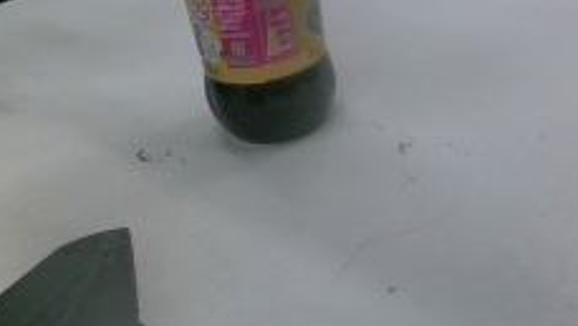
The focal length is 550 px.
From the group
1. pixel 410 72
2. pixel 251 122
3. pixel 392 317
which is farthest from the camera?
pixel 410 72

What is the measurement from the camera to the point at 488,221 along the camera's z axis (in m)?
0.20

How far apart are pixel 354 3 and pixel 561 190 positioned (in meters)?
0.24

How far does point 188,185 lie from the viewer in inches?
10.13

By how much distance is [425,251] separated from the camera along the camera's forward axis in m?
0.20

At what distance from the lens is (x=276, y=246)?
213 millimetres

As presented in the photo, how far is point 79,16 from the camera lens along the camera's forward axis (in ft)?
1.59

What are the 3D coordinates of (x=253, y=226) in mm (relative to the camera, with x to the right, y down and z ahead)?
(-14, 26, 226)

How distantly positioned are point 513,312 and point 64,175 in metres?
0.22

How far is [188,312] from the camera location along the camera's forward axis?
19.3 cm

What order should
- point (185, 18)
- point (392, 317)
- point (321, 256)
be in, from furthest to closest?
point (185, 18)
point (321, 256)
point (392, 317)

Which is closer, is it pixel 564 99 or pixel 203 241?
pixel 203 241

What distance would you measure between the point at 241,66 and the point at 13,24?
1.104 feet

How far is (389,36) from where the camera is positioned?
0.35 metres

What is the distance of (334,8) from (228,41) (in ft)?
0.61

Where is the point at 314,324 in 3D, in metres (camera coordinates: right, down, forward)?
(0.008, 0.054, 0.179)

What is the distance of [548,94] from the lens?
0.886 ft

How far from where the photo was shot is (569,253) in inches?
7.27

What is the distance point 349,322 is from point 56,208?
0.508 feet

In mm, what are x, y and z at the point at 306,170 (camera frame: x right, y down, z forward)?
(8, 4, 251)

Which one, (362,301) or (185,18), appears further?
(185,18)

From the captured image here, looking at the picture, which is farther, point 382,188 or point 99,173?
point 99,173

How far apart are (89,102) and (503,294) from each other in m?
0.27
